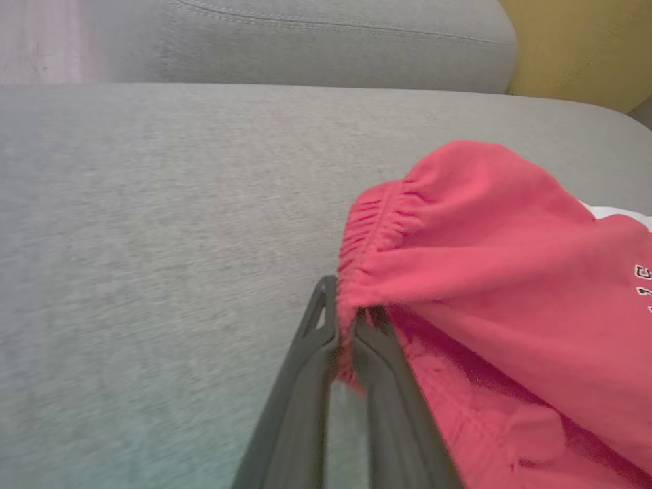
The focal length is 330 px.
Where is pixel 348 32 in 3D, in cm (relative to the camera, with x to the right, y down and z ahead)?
(2.5, -23.5, 37.3)

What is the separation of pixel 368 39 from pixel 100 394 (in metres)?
0.42

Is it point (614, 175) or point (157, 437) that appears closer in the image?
point (157, 437)

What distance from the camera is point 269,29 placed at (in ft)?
1.09

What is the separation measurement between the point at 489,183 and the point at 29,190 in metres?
0.19

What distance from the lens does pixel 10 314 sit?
0.355 feet

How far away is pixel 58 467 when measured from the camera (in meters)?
0.09

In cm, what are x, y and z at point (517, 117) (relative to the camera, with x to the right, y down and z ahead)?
(18.4, -12.3, 31.3)

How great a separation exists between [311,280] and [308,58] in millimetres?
308

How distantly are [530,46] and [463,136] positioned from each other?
434 mm

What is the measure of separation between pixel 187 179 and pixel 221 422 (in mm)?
105

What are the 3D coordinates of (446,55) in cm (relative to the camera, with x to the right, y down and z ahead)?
(16.7, -26.3, 45.8)

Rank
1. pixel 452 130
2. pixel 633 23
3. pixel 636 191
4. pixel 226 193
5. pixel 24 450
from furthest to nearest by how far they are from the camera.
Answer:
1. pixel 633 23
2. pixel 636 191
3. pixel 452 130
4. pixel 226 193
5. pixel 24 450

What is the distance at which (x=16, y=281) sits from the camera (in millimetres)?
114

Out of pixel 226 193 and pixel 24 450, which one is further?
pixel 226 193

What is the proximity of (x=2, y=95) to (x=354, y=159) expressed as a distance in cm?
17.6

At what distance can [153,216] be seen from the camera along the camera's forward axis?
141 mm

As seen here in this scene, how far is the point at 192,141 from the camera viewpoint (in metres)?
0.17

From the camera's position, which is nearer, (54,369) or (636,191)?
(54,369)

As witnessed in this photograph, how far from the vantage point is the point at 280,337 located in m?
0.13

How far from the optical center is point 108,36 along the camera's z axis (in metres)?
0.32

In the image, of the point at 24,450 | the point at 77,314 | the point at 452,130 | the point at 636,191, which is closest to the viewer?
the point at 24,450

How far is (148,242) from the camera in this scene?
134mm
